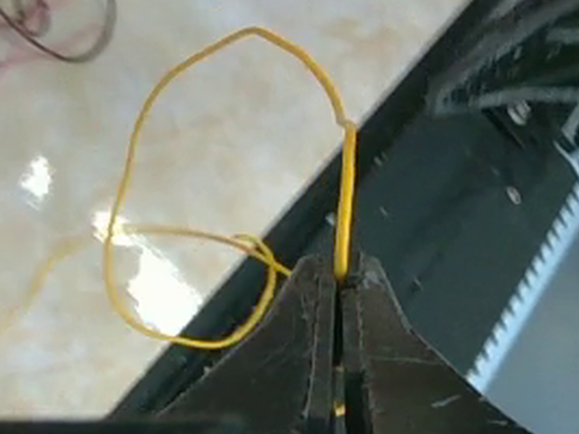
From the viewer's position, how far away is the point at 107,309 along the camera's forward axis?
1.198 ft

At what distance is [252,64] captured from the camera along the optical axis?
0.424 m

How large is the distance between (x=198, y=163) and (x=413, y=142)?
13.0 cm

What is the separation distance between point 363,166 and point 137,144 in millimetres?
125

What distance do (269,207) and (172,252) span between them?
56 mm

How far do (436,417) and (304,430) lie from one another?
13 mm

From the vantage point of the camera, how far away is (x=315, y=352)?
9.9 cm

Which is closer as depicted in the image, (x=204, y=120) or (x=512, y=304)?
(x=204, y=120)

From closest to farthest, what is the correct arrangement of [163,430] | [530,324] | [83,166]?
1. [163,430]
2. [83,166]
3. [530,324]

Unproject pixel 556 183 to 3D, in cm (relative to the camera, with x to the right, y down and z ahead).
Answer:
(16.5, -2.1, 51.4)

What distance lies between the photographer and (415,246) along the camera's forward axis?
1.477 ft

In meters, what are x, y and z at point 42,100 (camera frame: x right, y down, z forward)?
(-0.105, -0.050, 0.366)

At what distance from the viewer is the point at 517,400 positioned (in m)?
0.467

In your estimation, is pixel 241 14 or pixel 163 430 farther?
pixel 241 14

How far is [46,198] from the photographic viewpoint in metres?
0.360

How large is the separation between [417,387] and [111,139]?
31.0 cm

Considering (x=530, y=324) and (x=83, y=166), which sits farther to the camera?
(x=530, y=324)

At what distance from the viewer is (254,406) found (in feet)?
0.276

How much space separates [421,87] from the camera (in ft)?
1.580

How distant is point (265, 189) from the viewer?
416mm

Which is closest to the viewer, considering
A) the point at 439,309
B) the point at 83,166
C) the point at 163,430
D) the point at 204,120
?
the point at 163,430

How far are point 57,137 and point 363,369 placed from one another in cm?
29.8

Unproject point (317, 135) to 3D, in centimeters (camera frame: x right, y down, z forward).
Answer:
(1.5, -4.2, 43.7)
